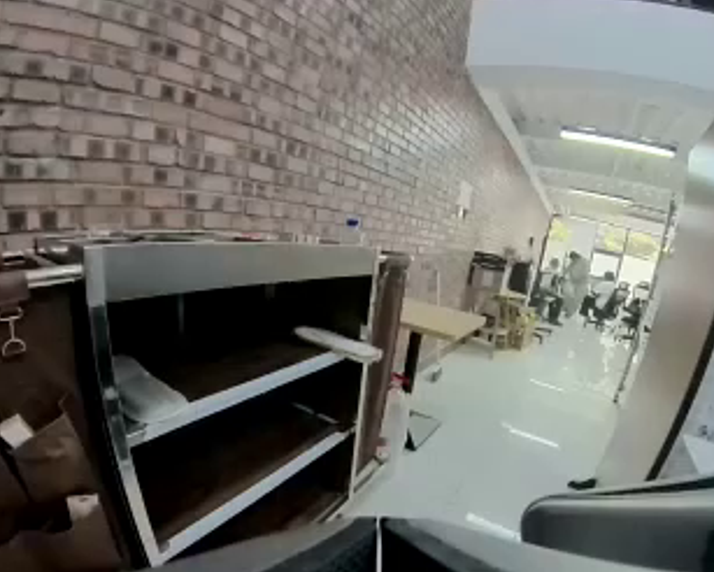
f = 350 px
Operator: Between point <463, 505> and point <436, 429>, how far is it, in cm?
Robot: Roughly 66.5 centimeters.
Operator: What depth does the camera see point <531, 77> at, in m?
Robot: Approximately 2.460 meters.
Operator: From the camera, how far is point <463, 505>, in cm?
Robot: It's 141.1 centimeters away.
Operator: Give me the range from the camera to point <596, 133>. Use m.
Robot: About 3.147 meters from the camera.
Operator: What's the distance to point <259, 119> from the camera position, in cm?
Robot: I'd say 119.6 centimeters.
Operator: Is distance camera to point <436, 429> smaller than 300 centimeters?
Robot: yes
